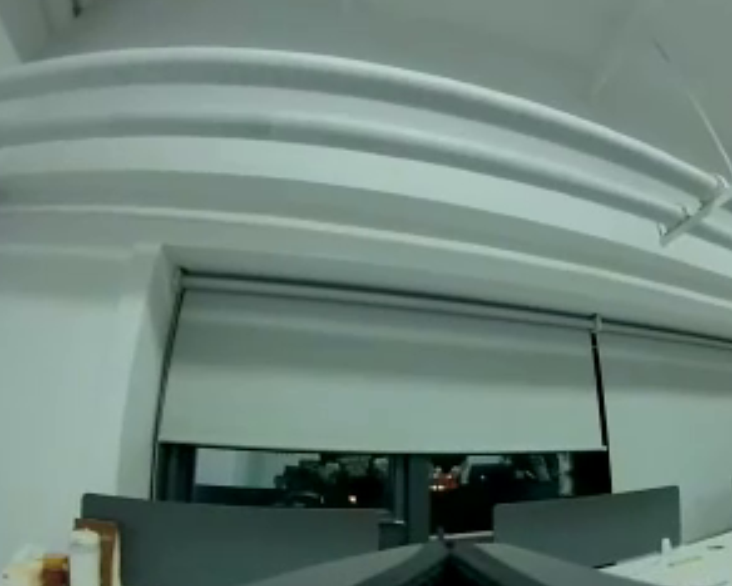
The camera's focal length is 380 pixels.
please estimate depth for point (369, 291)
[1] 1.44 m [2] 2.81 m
[1] 1.44 m
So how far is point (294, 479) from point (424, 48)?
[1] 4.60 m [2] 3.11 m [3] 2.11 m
[3] 2.11 m
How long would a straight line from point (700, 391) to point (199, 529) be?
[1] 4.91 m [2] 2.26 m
[2] 2.26 m
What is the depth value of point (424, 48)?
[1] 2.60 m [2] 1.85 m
[2] 1.85 m
